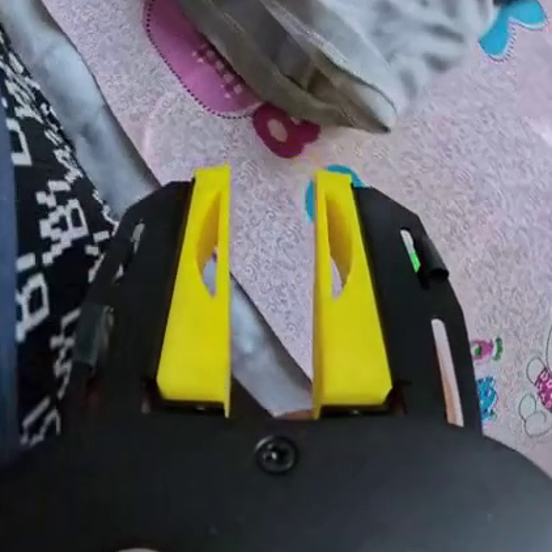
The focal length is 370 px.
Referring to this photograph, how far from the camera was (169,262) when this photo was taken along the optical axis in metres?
0.084

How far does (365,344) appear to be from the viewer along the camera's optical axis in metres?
0.073

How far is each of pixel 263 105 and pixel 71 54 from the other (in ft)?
0.549

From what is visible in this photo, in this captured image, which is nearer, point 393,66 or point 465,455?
point 465,455

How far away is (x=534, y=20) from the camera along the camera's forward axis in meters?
0.191

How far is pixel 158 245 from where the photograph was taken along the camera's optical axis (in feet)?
0.286

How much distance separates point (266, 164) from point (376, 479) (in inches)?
8.40

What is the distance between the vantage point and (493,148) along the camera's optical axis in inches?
8.75

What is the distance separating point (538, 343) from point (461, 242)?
122mm

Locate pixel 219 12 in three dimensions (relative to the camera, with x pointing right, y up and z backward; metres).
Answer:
(-0.040, 0.177, -0.202)

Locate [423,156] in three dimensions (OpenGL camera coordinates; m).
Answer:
(0.101, 0.077, -0.227)

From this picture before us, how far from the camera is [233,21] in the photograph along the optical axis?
7.97 inches

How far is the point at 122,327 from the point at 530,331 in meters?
0.303

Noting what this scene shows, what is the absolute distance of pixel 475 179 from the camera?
229 millimetres

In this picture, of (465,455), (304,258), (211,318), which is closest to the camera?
(465,455)

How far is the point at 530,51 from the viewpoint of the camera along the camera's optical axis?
199 millimetres

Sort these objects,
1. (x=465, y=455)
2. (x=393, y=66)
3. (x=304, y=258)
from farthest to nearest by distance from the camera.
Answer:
(x=304, y=258) > (x=393, y=66) > (x=465, y=455)

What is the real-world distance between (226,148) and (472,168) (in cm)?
17.4

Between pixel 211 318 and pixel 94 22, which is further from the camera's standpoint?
pixel 94 22

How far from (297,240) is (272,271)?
28 millimetres

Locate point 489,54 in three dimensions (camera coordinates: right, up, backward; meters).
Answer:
(0.160, 0.149, -0.204)

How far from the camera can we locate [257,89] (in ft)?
0.721

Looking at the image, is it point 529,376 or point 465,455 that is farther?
point 529,376
